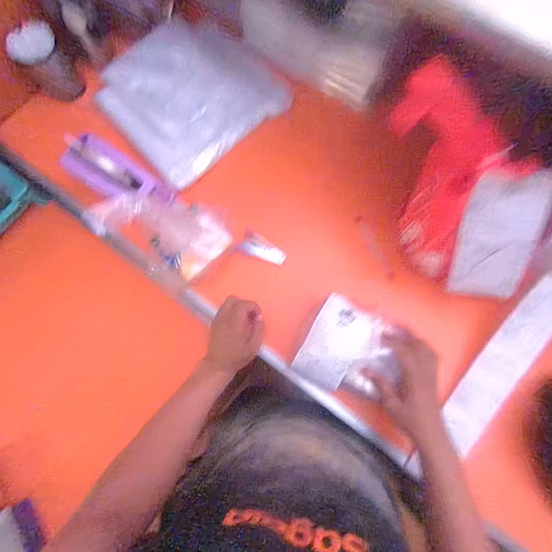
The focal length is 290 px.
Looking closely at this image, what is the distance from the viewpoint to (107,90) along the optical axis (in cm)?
59.0

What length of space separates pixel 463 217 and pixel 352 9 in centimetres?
43.3

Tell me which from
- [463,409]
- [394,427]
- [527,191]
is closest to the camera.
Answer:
[527,191]

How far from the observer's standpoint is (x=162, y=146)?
566 mm

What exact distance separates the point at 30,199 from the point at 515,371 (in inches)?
40.77

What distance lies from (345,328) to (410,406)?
5.42 inches

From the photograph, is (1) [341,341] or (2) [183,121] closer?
(1) [341,341]

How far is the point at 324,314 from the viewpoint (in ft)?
1.503

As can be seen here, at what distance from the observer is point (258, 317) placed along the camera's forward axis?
47.3 cm

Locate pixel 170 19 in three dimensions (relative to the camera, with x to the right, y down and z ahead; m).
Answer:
(-0.227, -0.548, 0.625)

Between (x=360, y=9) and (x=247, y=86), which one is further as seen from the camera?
(x=247, y=86)

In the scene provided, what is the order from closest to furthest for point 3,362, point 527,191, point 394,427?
point 527,191 < point 394,427 < point 3,362

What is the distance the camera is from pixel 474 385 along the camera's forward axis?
49.0 centimetres

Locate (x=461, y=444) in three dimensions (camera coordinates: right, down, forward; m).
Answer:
(0.296, 0.269, 0.466)

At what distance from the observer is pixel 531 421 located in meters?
0.524

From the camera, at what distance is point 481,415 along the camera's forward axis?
0.470 m

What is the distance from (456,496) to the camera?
13.73 inches

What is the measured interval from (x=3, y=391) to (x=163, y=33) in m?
1.168

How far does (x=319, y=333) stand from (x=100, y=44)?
0.733 m

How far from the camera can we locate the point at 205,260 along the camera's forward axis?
0.485 meters

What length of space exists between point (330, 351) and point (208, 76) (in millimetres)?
607

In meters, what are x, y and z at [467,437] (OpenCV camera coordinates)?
(0.305, 0.258, 0.465)

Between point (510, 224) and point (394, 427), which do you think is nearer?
point (510, 224)
